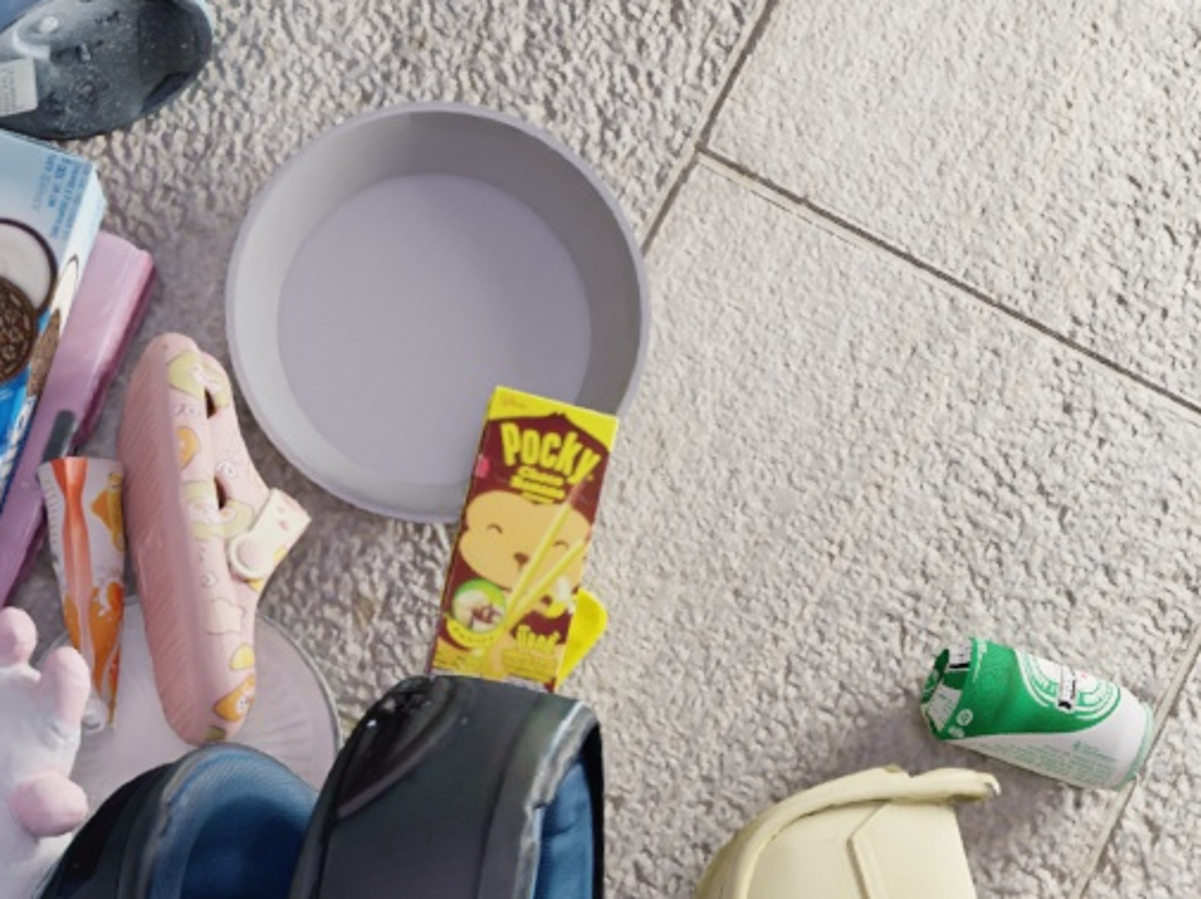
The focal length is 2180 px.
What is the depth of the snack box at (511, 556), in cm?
100.0
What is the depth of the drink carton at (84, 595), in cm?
99.2
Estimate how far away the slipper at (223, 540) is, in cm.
99.9
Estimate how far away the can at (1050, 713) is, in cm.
104.5
